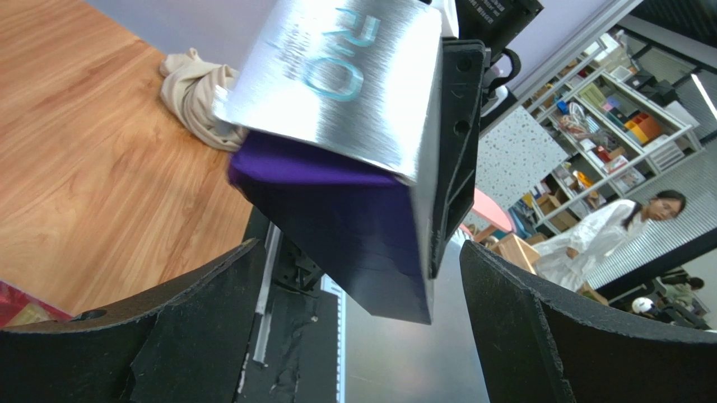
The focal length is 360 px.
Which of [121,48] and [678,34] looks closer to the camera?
[121,48]

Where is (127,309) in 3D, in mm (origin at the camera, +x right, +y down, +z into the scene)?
(-51, 23, 78)

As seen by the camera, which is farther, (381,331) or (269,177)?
(381,331)

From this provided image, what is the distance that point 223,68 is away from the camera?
21.12 inches

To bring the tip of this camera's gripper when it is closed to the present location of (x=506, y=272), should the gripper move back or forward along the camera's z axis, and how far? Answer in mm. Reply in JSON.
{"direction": "back", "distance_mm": 42}

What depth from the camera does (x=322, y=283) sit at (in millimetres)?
513

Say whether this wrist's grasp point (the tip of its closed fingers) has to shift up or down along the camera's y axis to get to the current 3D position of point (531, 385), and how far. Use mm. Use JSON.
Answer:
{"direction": "down", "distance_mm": 25}

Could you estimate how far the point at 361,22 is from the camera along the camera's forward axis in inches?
2.93

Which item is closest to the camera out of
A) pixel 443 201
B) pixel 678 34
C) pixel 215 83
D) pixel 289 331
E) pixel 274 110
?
pixel 274 110

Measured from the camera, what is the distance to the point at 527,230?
13.271 feet

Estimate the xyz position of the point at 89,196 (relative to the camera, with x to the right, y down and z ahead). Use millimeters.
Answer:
(-280, -9, 368)

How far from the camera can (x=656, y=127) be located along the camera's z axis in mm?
3708

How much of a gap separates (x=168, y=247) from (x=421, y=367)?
39.1cm

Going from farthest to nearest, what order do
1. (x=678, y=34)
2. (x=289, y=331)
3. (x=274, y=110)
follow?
1. (x=678, y=34)
2. (x=289, y=331)
3. (x=274, y=110)

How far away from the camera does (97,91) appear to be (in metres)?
0.458

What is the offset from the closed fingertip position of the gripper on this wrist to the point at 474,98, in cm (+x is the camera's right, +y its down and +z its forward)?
(5.9, -7.5, 4.0)

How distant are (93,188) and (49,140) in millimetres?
69

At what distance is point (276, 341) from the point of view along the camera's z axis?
409 mm

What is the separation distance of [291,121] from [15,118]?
464 mm

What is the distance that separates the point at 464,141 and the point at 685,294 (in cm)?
501.3

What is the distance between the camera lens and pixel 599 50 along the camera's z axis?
3.992 metres

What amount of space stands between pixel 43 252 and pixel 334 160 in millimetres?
370

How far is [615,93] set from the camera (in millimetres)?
4122

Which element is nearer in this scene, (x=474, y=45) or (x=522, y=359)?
(x=522, y=359)

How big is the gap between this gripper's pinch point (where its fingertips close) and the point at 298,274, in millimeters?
353

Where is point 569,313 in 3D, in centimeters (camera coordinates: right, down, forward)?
(4.4, 2.3, 7.8)

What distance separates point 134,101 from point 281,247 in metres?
0.284
